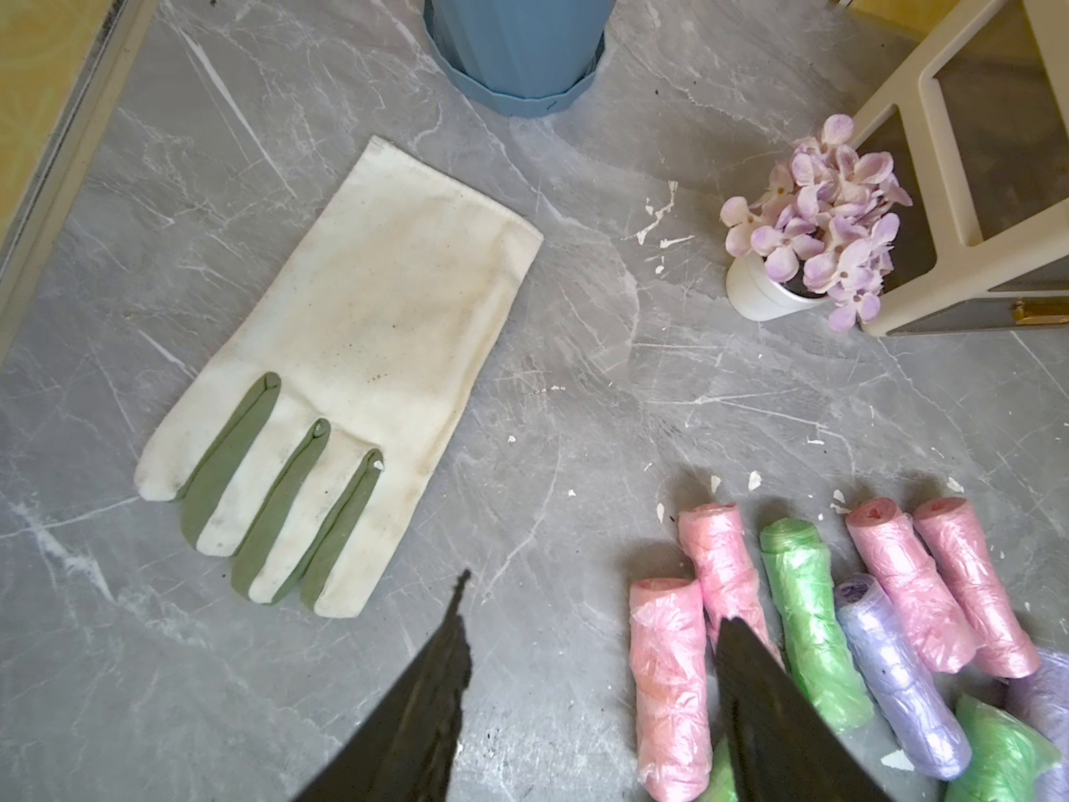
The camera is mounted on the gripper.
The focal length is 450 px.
Which side edge of the image does the glove fail to be nearer to than the pink roll at (946, 522), right or left?
Answer: Right
Interpolating halfway from the glove toward the purple roll at (928, 733), is the new point to the right or left of where you started?
Answer: Right
Which edge of the photo, right or left, is the purple roll at (928, 733) farther from?
Answer: Left
